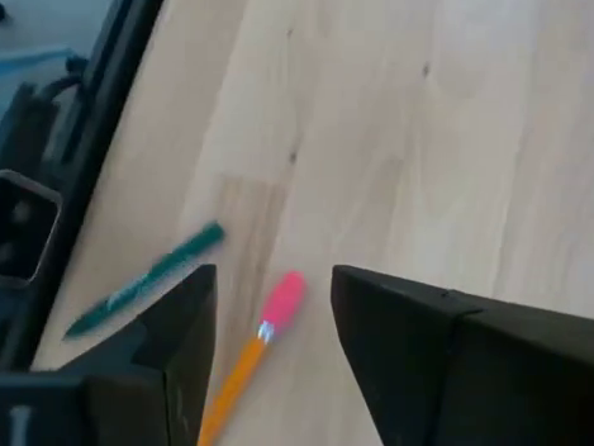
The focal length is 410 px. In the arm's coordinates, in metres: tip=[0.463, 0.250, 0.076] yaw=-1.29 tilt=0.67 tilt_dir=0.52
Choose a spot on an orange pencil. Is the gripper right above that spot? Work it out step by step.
Orange pencil: pixel (281, 307)
Spot straight below the gripper: (295, 306)
Gap right in the image ≈ -0.006 m
Gap up in the image ≈ 0.000 m
Image right, in the arm's axes = (cos(yaw), sin(yaw)) = (cos(-1.29), sin(-1.29)) = (0.277, -0.961)
Image up, in the arm's axes = (-sin(yaw), cos(yaw)) = (0.961, 0.277)
Move = gap right * image right + gap up * image up = -0.006 * (0.277, -0.961) + 0.000 * (0.961, 0.277) = (-0.002, 0.006) m
Goal = tip + move = (0.463, 0.250) + (-0.002, 0.006) = (0.461, 0.256) m
Distance to move = sqrt((-0.002)^2 + 0.006^2) = 0.006 m
Lined up (within 0.02 m)? 0.006 < 0.02, so yes
